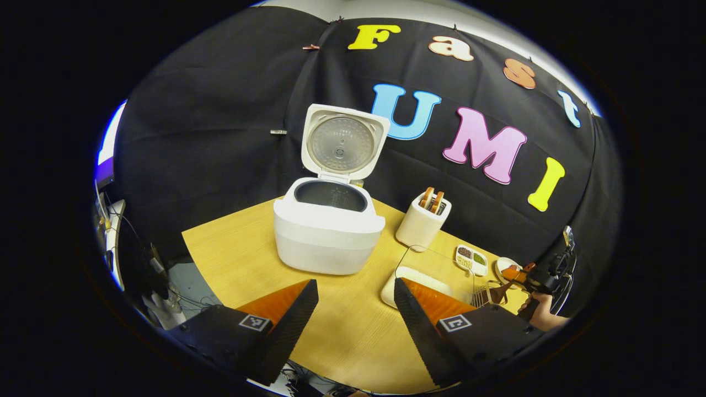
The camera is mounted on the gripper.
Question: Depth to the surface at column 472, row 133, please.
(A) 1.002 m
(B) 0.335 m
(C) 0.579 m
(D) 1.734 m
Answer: (C)

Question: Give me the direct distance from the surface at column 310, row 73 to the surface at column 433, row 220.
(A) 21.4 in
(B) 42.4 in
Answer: (B)

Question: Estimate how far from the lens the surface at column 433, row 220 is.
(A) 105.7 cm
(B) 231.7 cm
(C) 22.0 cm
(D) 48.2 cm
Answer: (D)

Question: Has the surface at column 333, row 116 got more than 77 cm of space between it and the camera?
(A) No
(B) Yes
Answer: (A)

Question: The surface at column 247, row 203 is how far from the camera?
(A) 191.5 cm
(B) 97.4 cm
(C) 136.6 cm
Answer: (B)

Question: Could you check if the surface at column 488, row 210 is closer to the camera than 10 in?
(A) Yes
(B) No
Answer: (B)

